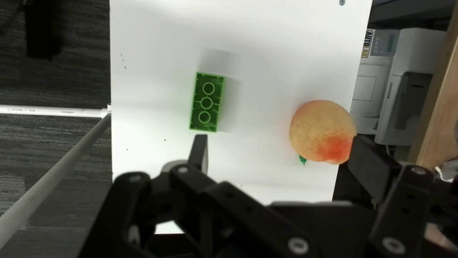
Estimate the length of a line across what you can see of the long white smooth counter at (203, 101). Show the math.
True size: about 29.6 cm
Edges: (111, 101), (350, 101)
Size in the image = 350 - 111 = 239 px
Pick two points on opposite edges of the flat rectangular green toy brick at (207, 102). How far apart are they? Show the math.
True size: about 3.2 cm
Edges: (193, 100), (220, 104)
Size in the image = sqrt((220 - 193)^2 + (104 - 100)^2) = 27 px
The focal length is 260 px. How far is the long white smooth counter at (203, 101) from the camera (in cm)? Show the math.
Depth = focal length * true size / size in the image = 260 * 29.6 / 239 = 32.2 cm
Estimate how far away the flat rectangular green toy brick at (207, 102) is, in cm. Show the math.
Depth = focal length * true size / size in the image = 260 * 3.2 / 27 = 30.8 cm
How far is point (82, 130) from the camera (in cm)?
107.2
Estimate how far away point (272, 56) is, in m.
0.314
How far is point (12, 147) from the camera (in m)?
1.045
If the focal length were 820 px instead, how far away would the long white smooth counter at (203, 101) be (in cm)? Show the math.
Depth = focal length * true size / size in the image = 820 * 29.6 / 239 = 101.6 cm
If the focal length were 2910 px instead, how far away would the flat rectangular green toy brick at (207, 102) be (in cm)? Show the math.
Depth = focal length * true size / size in the image = 2910 * 3.2 / 27 = 344.9 cm
